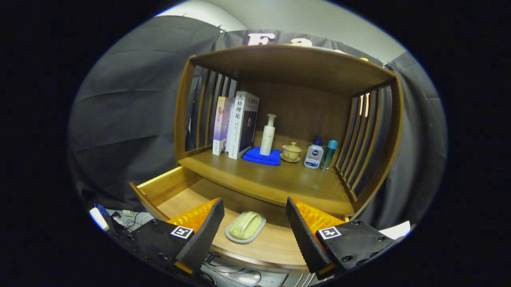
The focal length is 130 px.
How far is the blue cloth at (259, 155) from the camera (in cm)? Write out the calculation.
Real size: about 12.6 cm
Edges: (245, 153), (280, 158)
Apparent size = sqrt((280 - 245)^2 + (158 - 153)^2) = 35 px
Distance from the camera = focal length * real size / apparent size = 130 * 12.6 / 35 = 46.8 cm
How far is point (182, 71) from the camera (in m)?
0.690
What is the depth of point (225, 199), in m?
0.384
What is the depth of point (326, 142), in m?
0.515
